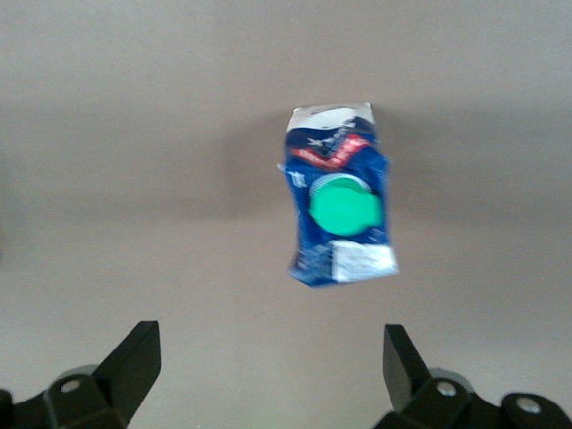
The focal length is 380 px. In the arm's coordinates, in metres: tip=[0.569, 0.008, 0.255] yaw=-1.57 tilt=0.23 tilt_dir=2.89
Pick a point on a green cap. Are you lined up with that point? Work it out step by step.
Green cap: pixel (342, 208)
Going straight down, the gripper lands at: (301, 170)
Gap right in the image: about 0.032 m
Gap up in the image: about 0.035 m, after correcting for the viewing angle (in raw pixels, the point is below the landing spot)
Image right, in the arm's axes = (cos(yaw), sin(yaw)) = (cos(-1.57), sin(-1.57)) = (0.001, -1.000)
Image up, in the arm's axes = (-sin(yaw), cos(yaw)) = (1.000, 0.001)
Move = gap right * image right + gap up * image up = 0.032 * (0.001, -1.000) + 0.035 * (1.000, 0.001) = (0.035, -0.032) m
Target = tip + move = (0.569, 0.008) + (0.035, -0.032) = (0.604, -0.024) m
Length of the move = sqrt(0.035^2 + (-0.032)^2) = 0.047 m
Lined up (within 0.02 m)? 0.047 >= 0.02, so no
